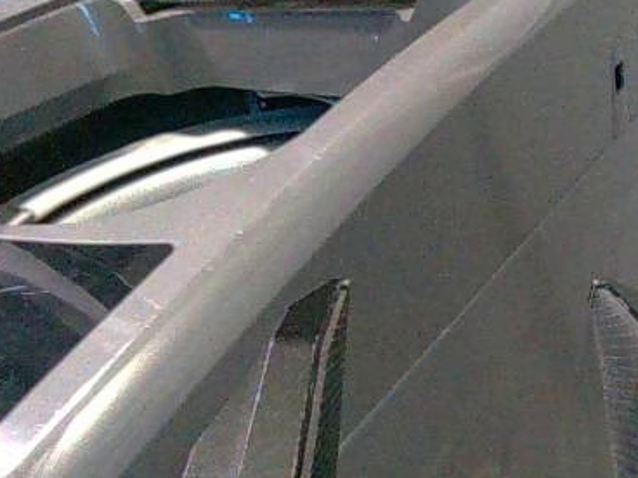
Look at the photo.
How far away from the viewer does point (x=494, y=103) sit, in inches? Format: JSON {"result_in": 10.6}
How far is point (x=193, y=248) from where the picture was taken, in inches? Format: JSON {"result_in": 7.9}
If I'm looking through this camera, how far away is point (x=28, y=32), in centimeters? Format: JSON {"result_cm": 58.2}
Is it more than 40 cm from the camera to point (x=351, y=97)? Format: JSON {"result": false}
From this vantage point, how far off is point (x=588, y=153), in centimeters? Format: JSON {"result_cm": 34.2}
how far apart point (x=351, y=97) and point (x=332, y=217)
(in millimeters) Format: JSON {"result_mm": 58}
